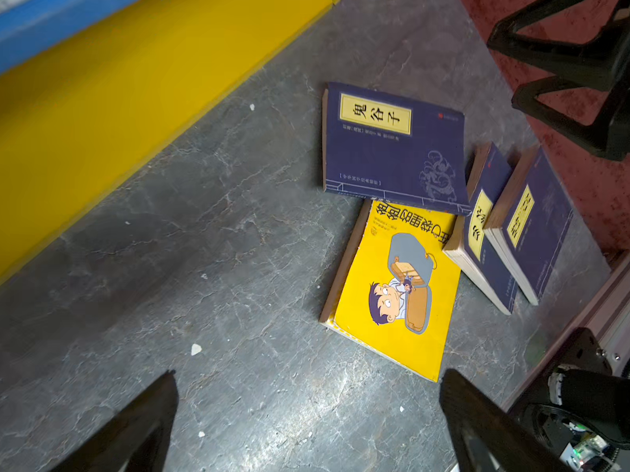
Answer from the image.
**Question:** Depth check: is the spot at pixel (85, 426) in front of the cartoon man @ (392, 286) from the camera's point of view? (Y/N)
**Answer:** Y

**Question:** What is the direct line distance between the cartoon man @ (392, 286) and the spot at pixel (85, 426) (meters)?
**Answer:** 0.285 meters

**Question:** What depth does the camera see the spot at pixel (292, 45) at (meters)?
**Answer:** 0.335 meters

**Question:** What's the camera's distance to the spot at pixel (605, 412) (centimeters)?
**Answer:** 27.8 centimeters

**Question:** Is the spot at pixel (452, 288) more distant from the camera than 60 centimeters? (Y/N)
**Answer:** N

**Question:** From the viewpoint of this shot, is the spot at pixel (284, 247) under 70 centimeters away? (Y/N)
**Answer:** Y

